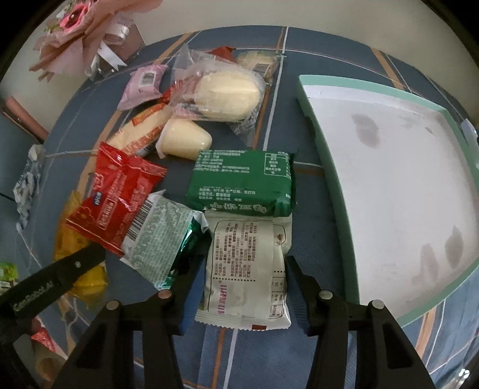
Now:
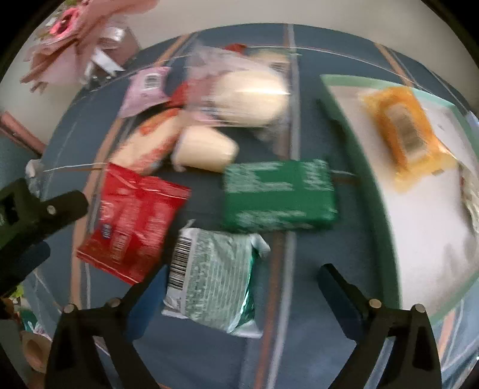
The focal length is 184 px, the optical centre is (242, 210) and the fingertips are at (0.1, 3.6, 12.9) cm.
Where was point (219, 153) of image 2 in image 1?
[194, 142]
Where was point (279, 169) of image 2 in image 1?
[242, 156]
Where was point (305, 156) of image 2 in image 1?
[272, 147]
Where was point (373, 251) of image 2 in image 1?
[336, 241]
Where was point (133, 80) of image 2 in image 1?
[133, 76]
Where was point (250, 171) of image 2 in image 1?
[216, 155]
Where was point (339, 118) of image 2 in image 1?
[309, 115]
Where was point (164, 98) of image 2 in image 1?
[158, 94]
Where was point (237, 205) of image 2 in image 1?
[200, 181]
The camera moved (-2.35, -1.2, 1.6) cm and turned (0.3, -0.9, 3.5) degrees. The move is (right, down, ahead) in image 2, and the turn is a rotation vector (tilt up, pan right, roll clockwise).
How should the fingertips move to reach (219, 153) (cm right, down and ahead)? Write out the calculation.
Same point in image 1: (194, 142)
Lens distortion: too large to triangulate
Depth by eye: about 12.1 cm
Right of the camera: about -1.6 cm
Down from the camera: about -3.9 cm
From the fingertips = (right, down, depth) - fingertips = (-1.6, -3.9, 12.1) - (0.1, 3.6, 12.9) = (-1.7, -7.5, -0.8) cm
Between the fingers? no
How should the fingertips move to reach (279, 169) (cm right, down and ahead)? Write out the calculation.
Same point in image 1: (242, 156)
Lens distortion: small
With the camera's turn undone = (242, 156) rotated by (-0.3, 0.9, -3.5) degrees = (242, 157)
Shift in x = 242 - 279 = -37 px
Pixels from centre = 242 - 242 = 0 px
Depth = (focal length * move right - pixels from centre * move ahead) / shift = (184 * (-2.35) - 0 * 1.6) / (-37) = (-432.4 - 0) / (-37) = -432.4 / (-37) = 11.7 cm
Right of the camera = (x - centre x) * depth / focal length = (279 - 242) * 11.7 / 184 = 2.4 cm
Down from the camera = (y - centre y) * depth / focal length = (169 - 210) * 11.7 / 184 = -2.6 cm
From the fingertips = (right, down, depth) - fingertips = (2.4, -2.6, 11.7) - (0.1, 3.6, 12.9) = (2.3, -6.2, -1.2) cm
Between the fingers? no
